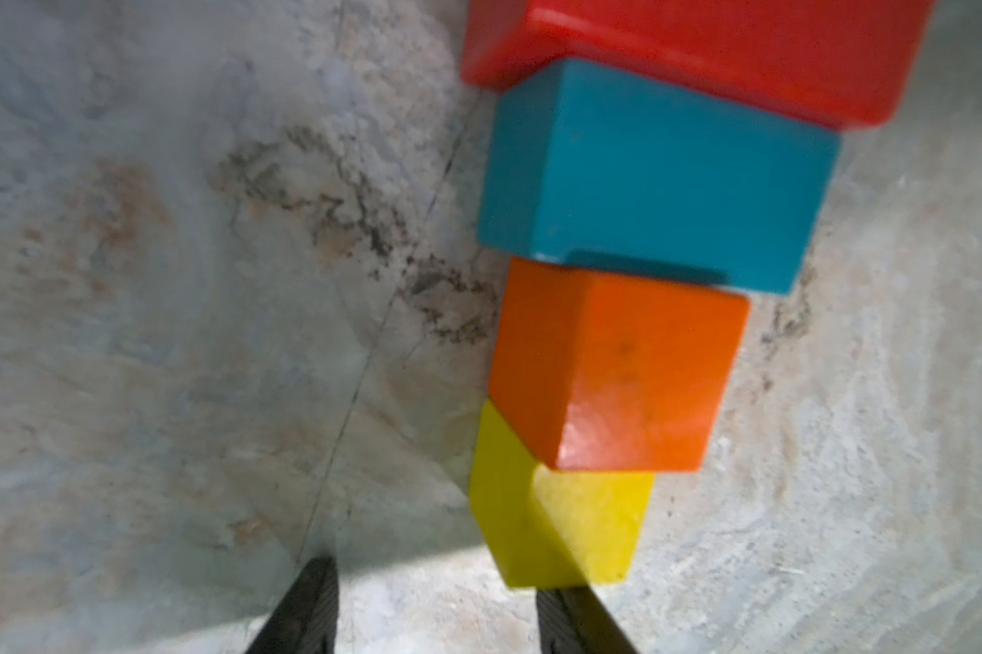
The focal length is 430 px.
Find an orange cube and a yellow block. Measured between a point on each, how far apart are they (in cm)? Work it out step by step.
Orange cube: pixel (617, 365), depth ≈ 6.3 cm
Yellow block: pixel (573, 531), depth ≈ 7.5 cm
Difference in the image plane ≈ 2.8 cm
Depth difference = 7.5 − 6.3 = 1.2 cm
Straight-line distance = √(difference in the image plane² + depth difference²) = √(2.8² + 1.2²) = 3.0 cm
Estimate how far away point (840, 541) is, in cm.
13.4
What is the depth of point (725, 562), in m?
0.12
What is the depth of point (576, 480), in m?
0.07
